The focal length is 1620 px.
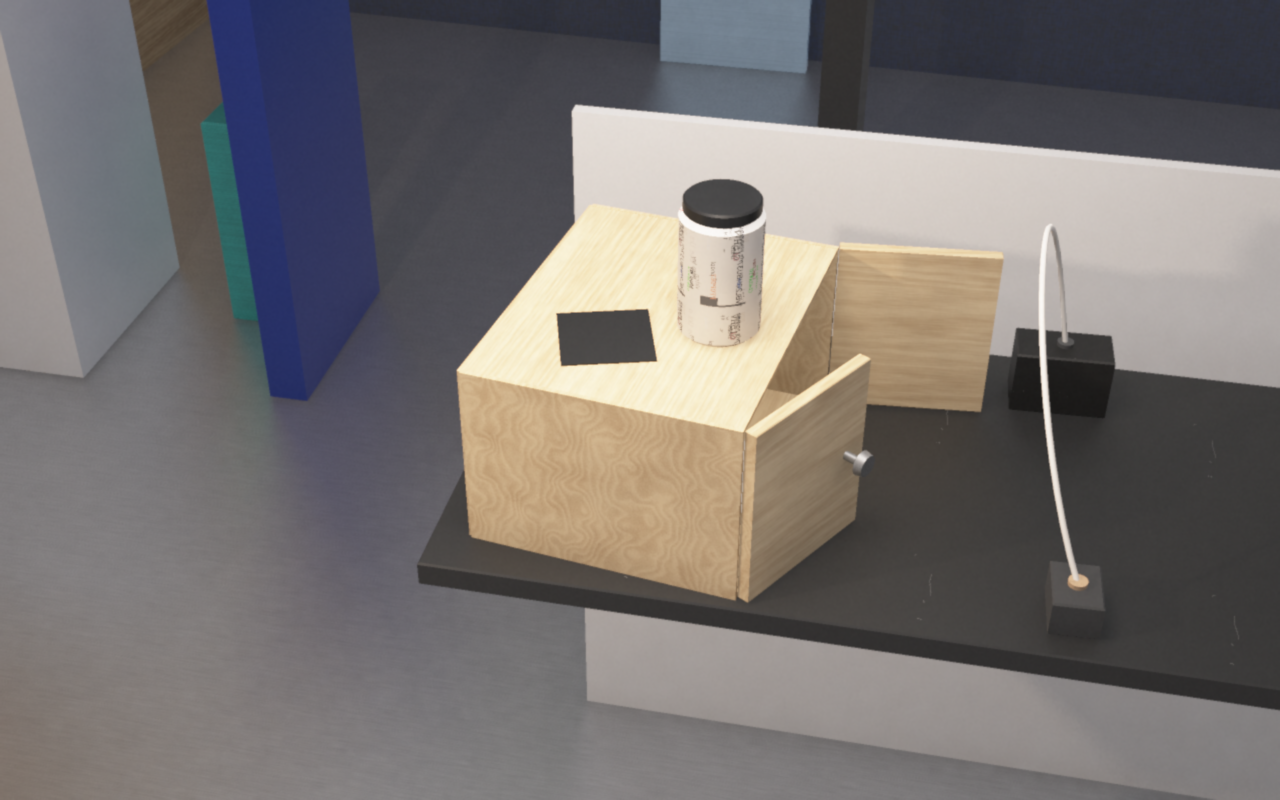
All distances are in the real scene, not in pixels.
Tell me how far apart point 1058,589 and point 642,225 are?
614mm

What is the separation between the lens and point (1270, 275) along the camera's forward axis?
2.089 metres

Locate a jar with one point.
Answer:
(720, 262)

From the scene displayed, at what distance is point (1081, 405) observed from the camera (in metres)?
1.892

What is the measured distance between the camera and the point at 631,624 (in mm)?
2684

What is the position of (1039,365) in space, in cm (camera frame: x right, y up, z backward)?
(46.1, 4.0, -187.0)

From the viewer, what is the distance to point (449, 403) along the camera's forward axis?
3.534 m

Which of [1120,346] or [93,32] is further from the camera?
[93,32]

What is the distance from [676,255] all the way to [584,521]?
0.328 metres

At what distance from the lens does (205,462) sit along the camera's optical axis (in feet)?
11.029

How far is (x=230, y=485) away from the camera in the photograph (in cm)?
329.9

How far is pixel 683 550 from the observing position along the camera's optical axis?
5.347 ft

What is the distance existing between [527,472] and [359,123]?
217.4cm

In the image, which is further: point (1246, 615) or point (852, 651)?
point (852, 651)

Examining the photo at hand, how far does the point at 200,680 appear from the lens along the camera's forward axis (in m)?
2.849

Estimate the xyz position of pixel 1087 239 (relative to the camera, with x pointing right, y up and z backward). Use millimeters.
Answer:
(584, 209, -2115)

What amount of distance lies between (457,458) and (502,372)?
70.65 inches

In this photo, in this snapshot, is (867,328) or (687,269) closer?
(687,269)
